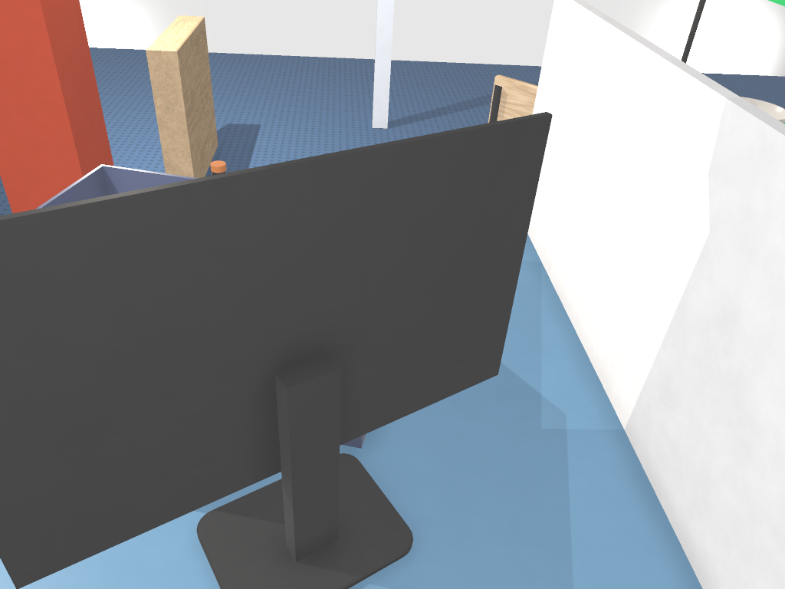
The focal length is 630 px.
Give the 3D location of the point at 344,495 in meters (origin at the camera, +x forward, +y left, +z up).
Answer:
(0.789, 0.060, -0.254)

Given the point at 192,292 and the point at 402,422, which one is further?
the point at 402,422

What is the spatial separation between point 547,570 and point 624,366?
0.333 meters

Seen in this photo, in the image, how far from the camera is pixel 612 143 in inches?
38.19

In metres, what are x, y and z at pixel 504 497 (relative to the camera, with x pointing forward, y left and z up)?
(0.814, -0.146, -0.264)

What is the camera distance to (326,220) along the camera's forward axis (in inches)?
20.43

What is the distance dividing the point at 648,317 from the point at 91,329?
69.7 cm

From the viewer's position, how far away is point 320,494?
67.0cm

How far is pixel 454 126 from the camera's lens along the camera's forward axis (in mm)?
4090

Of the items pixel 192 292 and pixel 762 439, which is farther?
pixel 762 439

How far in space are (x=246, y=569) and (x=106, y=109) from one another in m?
3.950

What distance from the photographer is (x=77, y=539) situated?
54.7cm

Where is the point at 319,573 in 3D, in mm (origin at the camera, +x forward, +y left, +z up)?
(703, 82, -313)

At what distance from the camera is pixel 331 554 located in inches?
28.46

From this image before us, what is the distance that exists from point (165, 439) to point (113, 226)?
0.211 meters

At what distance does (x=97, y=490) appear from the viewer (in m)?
0.531

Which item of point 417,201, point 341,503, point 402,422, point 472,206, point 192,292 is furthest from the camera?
point 402,422

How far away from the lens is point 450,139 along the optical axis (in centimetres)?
54.9

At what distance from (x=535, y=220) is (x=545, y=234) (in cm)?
7.4

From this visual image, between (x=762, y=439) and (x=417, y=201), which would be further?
(x=762, y=439)

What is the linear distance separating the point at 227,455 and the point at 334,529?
193mm

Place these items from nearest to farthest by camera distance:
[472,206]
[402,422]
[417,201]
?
[417,201], [472,206], [402,422]

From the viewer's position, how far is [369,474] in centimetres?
82.0
